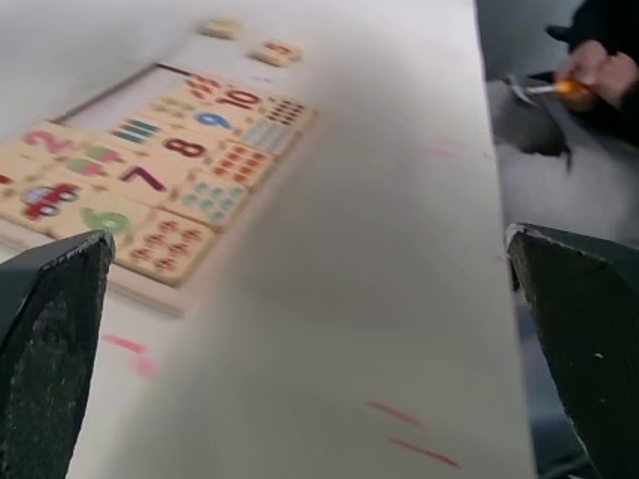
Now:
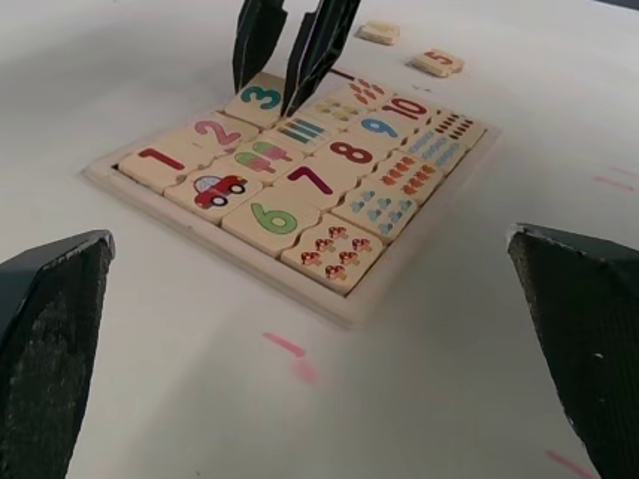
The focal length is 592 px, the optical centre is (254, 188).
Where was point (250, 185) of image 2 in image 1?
[81, 191]
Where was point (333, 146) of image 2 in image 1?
[167, 144]
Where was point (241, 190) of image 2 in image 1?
[71, 196]
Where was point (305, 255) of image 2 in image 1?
[136, 253]
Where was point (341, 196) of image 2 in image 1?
[173, 191]
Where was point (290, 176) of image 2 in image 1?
[123, 178]
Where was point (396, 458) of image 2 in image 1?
[221, 430]
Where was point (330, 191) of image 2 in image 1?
[163, 188]
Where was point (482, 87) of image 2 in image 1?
[317, 72]
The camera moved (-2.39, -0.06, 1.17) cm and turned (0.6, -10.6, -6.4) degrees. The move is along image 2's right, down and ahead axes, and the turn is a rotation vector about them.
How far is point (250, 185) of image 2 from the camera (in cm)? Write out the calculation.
Same point in image 1: (81, 191)
Lens distortion: small
With the camera's turn undone = (81, 191) rotated by (-0.6, 10.6, 6.4) degrees = (195, 184)
Disparity in x = 195 - 250 = -55 px
Pixels from centre = 195 - 254 = -59 px
Depth = (focal length * move right - pixels from centre * move ahead) / disparity = (592 * (-2.39) - (-59) * 1.17) / (-55) = (-1414.88 - (-69.03)) / (-55) = -1345.85 / (-55) = 24.5 cm
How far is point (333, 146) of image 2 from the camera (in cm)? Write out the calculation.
Same point in image 1: (167, 144)
Lens distortion: small
With the camera's turn undone = (167, 144) rotated by (-0.6, 10.6, 6.4) degrees = (282, 147)
Disparity in x = 282 - 333 = -51 px
Pixels from centre = 282 - 254 = 28 px
Depth = (focal length * move right - pixels from centre * move ahead) / disparity = (592 * (-2.39) - 28 * 1.17) / (-51) = (-1414.88 - 32.76) / (-51) = -1447.64 / (-51) = 28.4 cm
